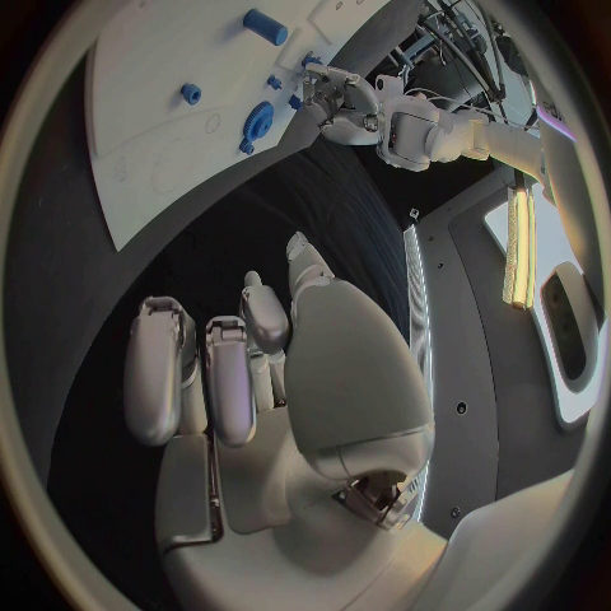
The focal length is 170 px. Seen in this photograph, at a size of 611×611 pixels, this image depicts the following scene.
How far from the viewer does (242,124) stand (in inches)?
7.58

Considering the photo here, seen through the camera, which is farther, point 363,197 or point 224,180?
point 363,197

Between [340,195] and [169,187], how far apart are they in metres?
1.494

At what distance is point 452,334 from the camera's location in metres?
1.270

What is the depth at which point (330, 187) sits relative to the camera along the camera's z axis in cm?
129.9

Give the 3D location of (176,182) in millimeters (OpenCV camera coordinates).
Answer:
(-158, -126, 164)

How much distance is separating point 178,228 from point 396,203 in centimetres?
324.5

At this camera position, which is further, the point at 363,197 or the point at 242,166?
the point at 363,197

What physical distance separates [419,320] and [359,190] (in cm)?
138.3

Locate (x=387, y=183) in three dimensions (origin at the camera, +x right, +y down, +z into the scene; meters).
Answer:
(1.455, -1.638, 2.397)

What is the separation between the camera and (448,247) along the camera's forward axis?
1726 millimetres

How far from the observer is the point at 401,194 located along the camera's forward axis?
2404 mm

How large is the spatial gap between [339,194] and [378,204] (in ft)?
3.834

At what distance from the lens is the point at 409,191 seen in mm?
2318

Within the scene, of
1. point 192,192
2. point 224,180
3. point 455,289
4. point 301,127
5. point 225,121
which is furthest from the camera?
point 455,289

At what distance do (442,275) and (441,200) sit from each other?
137.7cm

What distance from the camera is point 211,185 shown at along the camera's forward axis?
265 millimetres

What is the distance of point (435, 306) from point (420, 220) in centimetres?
166.5

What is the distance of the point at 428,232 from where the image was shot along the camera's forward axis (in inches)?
86.86

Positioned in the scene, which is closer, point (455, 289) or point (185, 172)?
point (185, 172)

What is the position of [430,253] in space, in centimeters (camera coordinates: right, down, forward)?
(182.7, -58.4, 197.1)

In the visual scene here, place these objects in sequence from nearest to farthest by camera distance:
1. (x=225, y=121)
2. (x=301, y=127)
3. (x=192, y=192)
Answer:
(x=225, y=121)
(x=192, y=192)
(x=301, y=127)

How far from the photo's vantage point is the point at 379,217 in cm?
200.5
